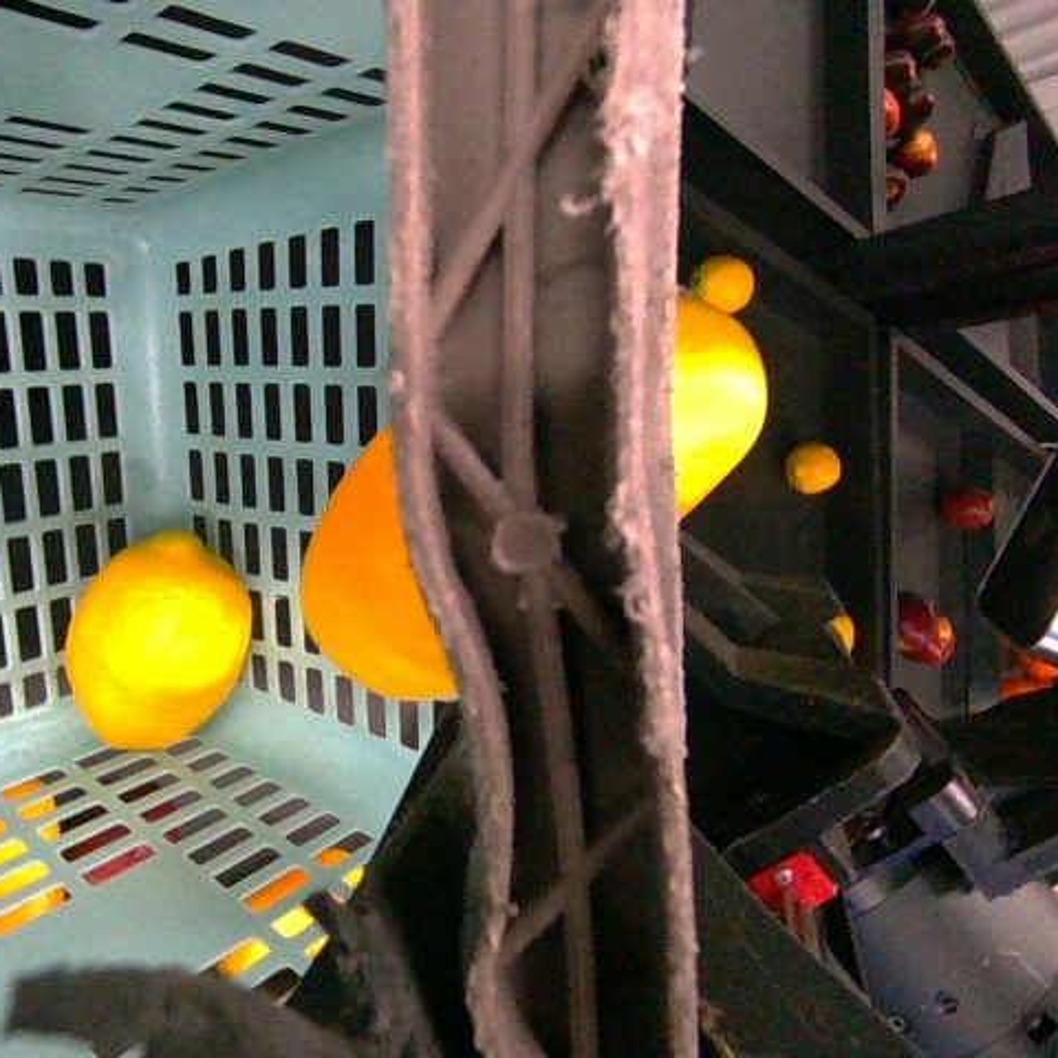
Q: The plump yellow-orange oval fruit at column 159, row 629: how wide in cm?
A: 7.4 centimetres
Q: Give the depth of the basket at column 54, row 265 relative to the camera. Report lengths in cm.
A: 30.6 centimetres, roughly.
